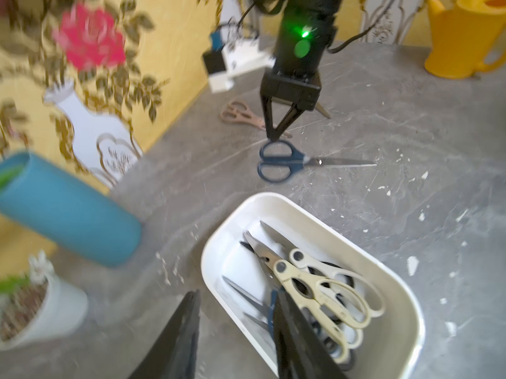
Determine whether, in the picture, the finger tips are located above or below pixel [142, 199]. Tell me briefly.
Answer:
In the picture, the finger tips are below pixel [142, 199].
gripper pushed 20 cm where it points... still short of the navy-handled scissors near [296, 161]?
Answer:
yes
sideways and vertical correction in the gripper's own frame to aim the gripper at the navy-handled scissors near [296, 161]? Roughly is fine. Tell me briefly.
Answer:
You'd move 12 cm right and 6 cm down.
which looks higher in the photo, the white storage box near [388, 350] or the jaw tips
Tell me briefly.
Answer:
In the photo, the jaw tips appear higher than the white storage box near [388, 350].
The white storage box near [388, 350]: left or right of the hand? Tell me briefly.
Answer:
From what I can see, right.
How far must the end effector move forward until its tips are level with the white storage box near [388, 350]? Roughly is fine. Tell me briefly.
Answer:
Looks like 7 cm.
